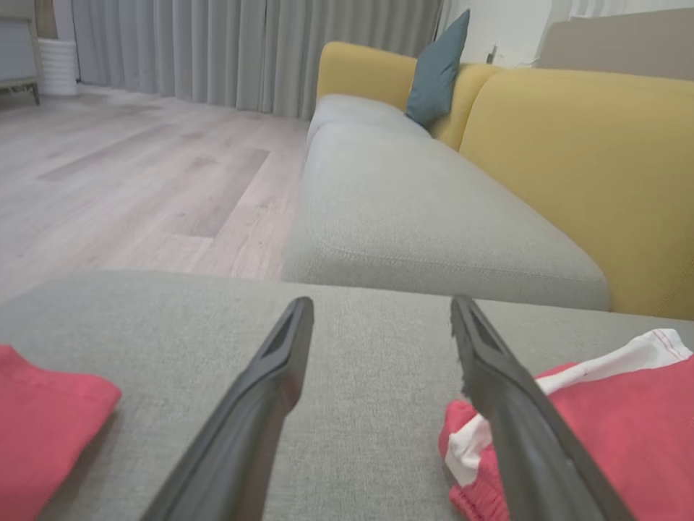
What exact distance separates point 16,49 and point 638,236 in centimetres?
310.8

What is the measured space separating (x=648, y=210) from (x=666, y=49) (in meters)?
0.689

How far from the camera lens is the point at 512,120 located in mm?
1096

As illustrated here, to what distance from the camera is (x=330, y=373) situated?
25.1cm

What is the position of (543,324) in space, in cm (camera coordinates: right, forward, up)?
(20.3, 34.3, -6.6)

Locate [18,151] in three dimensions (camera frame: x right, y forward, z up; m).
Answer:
(-1.415, 1.603, 0.470)

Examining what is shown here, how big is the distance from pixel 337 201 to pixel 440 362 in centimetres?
41.8

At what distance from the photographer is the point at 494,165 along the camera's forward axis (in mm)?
1159

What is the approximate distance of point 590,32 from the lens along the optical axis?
1.199m

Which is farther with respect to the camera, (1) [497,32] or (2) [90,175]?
(1) [497,32]

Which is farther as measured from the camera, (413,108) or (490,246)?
(413,108)

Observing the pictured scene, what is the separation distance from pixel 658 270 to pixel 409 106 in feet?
5.237

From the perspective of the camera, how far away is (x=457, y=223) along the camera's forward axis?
0.605m

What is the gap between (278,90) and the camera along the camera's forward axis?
3413mm

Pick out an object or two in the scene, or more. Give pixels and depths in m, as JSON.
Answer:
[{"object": "shorts", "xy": [646, 449], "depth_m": 0.179}]

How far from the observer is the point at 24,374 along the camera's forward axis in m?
0.187

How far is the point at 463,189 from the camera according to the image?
0.785 metres
